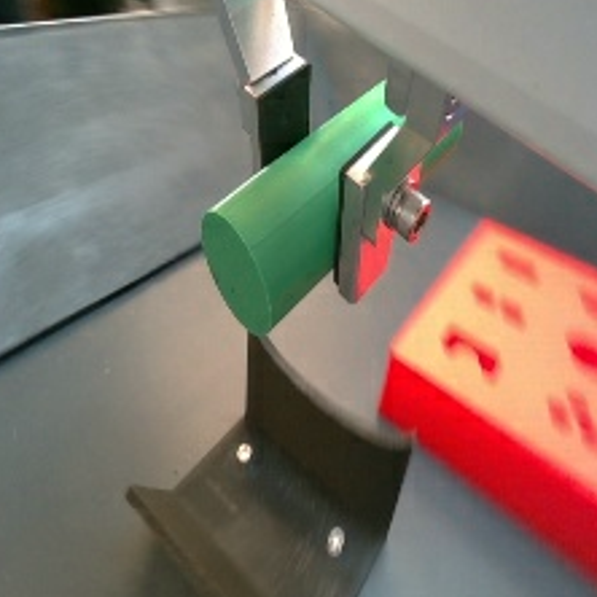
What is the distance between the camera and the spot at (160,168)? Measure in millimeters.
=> 449 mm
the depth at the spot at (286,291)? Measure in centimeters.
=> 12.5 cm
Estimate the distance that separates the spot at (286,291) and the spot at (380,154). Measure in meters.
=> 0.040 m
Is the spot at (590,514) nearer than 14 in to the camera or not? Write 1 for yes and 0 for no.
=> 1
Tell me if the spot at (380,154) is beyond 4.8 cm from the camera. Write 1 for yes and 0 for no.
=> 1
